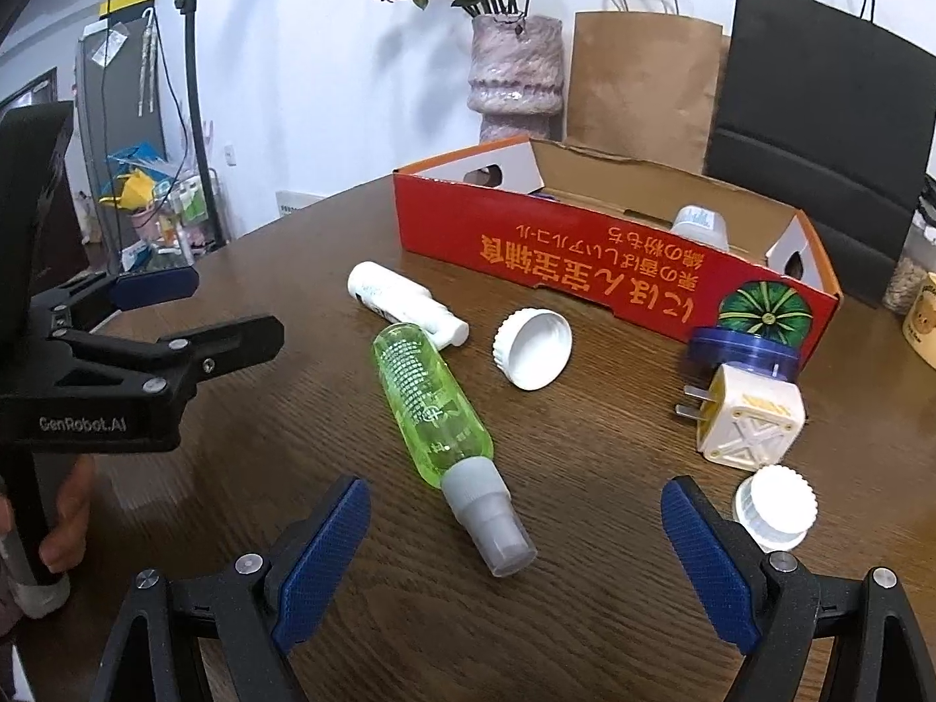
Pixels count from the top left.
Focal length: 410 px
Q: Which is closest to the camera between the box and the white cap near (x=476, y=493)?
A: The white cap
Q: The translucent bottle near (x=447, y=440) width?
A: 3.0 centimetres
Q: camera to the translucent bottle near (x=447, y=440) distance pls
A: 14.7 centimetres
